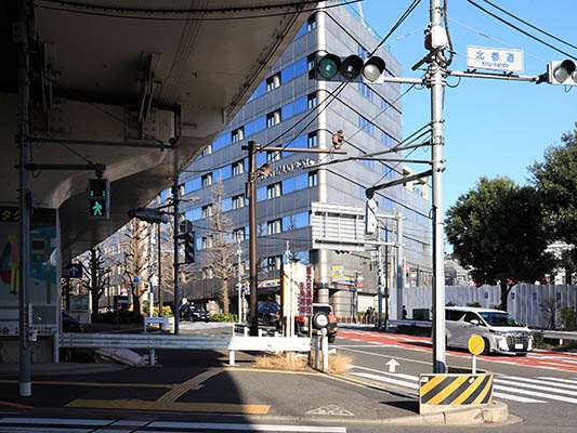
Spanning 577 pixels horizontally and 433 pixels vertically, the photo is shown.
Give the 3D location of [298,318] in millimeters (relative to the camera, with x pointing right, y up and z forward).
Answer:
(477, -5012, 31796)

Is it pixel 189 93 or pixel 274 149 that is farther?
pixel 274 149

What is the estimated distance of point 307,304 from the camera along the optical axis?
1973cm

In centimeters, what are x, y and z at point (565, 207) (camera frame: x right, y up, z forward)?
(1277, 42, 2990)

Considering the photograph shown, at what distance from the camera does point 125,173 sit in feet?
64.6

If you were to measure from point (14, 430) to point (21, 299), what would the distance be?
12.7 ft

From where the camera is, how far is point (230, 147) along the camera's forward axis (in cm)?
7294

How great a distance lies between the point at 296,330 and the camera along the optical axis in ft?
107

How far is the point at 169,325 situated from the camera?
40.5 meters

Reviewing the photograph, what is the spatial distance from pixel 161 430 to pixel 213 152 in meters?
68.1

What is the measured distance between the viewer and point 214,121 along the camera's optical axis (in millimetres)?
20143

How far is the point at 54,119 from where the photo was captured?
1769cm

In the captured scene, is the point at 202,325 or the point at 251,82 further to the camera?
the point at 202,325

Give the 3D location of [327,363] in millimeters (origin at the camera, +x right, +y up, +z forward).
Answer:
(1051, -3958, 17515)

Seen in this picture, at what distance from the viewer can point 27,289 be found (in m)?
12.7

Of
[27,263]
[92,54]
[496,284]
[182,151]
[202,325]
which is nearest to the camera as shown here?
[27,263]

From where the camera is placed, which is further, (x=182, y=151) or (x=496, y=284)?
(x=496, y=284)

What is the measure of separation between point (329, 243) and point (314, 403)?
1048 inches

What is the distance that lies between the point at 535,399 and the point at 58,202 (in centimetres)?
1312

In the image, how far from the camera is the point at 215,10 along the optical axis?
1320 cm

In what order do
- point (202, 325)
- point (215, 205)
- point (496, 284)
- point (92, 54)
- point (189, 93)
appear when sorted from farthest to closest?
point (215, 205)
point (202, 325)
point (496, 284)
point (189, 93)
point (92, 54)

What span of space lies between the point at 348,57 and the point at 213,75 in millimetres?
6436

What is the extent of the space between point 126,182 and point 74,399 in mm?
15505
